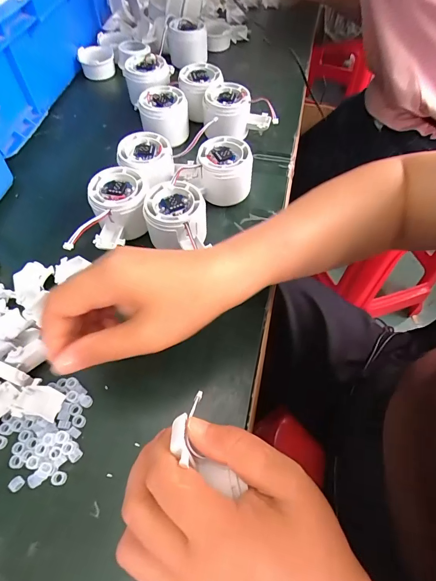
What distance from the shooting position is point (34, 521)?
226 mm

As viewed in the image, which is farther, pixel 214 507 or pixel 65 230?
pixel 65 230

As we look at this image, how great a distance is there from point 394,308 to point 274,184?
2.724 ft

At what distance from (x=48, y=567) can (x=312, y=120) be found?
1.118 meters

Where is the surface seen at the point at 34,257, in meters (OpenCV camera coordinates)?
(-0.217, -0.039, 0.397)

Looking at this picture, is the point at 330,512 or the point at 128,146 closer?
the point at 330,512

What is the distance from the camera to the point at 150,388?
275 millimetres

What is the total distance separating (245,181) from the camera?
35.0 centimetres

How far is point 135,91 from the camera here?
0.445m

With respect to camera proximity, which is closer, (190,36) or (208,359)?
(208,359)

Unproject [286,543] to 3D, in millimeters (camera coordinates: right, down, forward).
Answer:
(32, 119, 158)

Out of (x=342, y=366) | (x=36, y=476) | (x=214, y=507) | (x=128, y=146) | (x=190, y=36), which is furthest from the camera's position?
(x=190, y=36)

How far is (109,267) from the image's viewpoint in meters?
0.201

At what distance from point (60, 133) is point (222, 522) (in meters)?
0.478

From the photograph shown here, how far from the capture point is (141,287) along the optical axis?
20.3 cm

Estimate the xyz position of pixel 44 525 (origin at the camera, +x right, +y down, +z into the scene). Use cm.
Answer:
(-11.7, 15.8, 22.5)

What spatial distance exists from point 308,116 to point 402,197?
810mm

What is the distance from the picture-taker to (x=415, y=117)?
2.030ft

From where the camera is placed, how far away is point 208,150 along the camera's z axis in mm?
354

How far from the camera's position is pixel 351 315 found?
502mm

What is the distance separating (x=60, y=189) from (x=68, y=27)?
0.810ft

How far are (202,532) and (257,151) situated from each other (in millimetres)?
395

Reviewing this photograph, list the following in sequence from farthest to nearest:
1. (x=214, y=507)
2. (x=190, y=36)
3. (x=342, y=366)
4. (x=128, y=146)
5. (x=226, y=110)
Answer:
(x=190, y=36), (x=342, y=366), (x=226, y=110), (x=128, y=146), (x=214, y=507)
